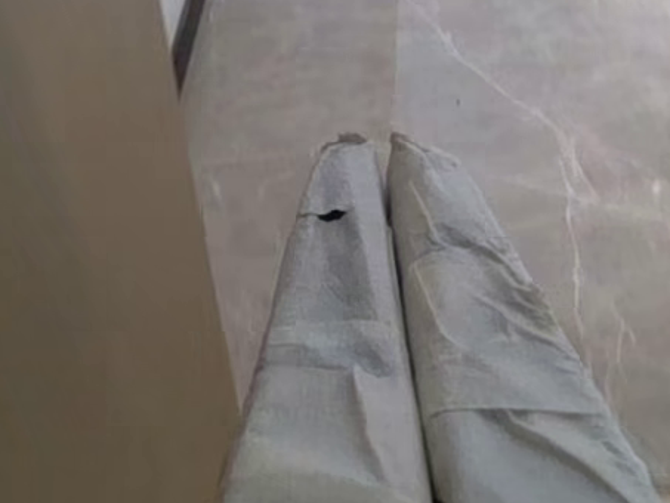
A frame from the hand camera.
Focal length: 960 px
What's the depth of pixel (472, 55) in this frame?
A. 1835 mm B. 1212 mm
B. 1212 mm

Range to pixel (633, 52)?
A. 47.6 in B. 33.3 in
A. 47.6 in

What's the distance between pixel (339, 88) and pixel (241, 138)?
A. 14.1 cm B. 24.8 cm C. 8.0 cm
A. 14.1 cm

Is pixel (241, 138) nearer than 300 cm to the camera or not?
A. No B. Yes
B. Yes

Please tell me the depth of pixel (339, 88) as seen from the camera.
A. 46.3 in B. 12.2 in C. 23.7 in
A. 46.3 in

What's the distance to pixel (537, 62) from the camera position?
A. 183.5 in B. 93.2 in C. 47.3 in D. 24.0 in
C. 47.3 in

